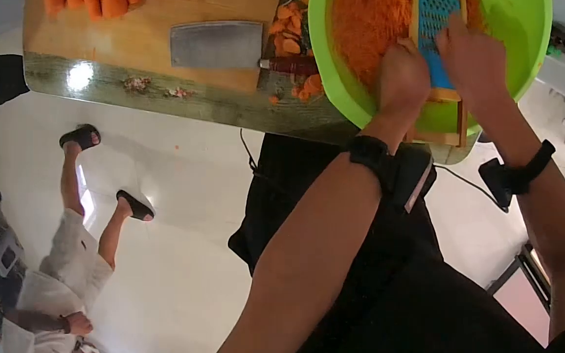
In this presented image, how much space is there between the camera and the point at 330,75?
36.6cm

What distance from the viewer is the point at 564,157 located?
161.5 cm

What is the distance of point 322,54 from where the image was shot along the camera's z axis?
354 millimetres

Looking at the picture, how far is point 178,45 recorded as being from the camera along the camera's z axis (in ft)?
1.661

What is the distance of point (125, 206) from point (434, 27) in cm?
195.6

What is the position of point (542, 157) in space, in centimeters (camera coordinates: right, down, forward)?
(32.4, -1.7, 27.4)

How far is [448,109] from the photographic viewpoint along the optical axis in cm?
44.3

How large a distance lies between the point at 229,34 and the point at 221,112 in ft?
0.550

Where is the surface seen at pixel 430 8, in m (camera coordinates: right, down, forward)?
(0.225, -0.271, 0.382)

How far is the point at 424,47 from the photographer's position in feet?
1.269

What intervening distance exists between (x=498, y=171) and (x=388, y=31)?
273 mm

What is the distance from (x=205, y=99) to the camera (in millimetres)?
588

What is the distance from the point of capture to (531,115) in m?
1.632

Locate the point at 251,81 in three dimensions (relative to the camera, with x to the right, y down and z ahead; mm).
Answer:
(-63, -173, 538)

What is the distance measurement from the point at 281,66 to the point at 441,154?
1.377 ft

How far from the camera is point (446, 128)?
42.2 centimetres
